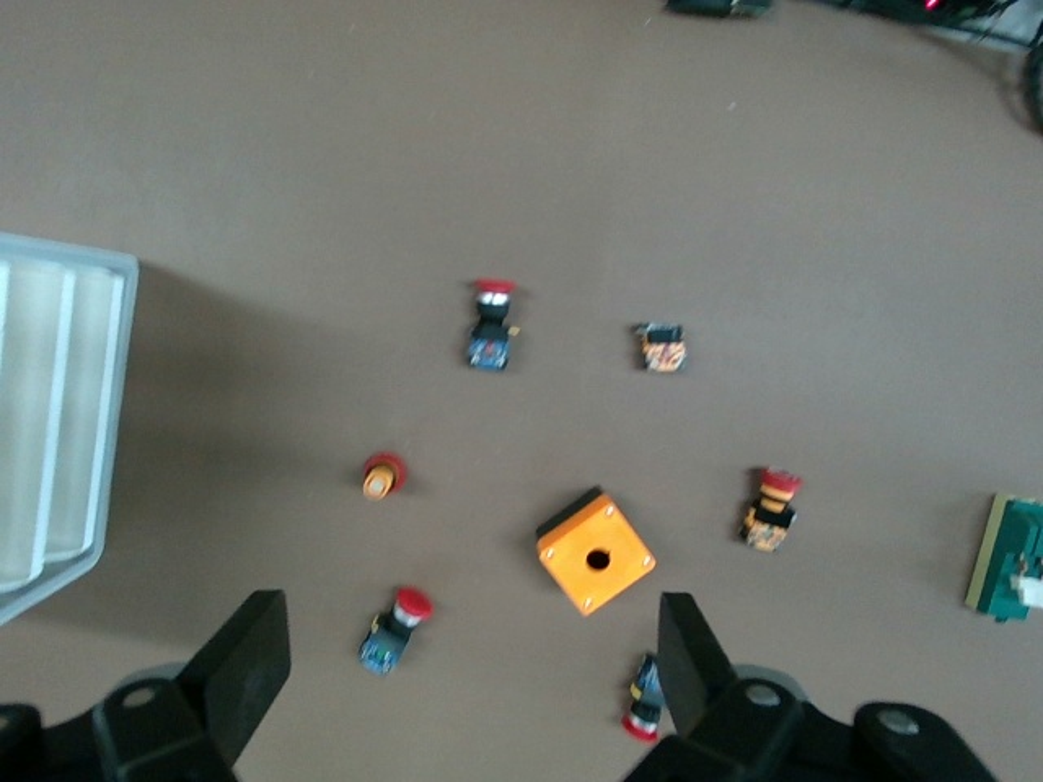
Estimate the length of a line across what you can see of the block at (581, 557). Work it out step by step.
Physical size ≈ 8.0 cm
Edge pixels: (554, 578), (628, 524)
Size in the image = √((628 − 554)² + (578 − 524)²) = 92 px
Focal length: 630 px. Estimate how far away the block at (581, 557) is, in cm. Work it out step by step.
Depth = focal length × physical size ÷ size in the image = 630 × 8.0 ÷ 92 = 54.8 cm
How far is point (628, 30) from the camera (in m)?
0.555
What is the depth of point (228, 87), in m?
0.543
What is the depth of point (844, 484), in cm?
62.4
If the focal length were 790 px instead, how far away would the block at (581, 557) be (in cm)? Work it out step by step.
Depth = focal length × physical size ÷ size in the image = 790 × 8.0 ÷ 92 = 68.7 cm
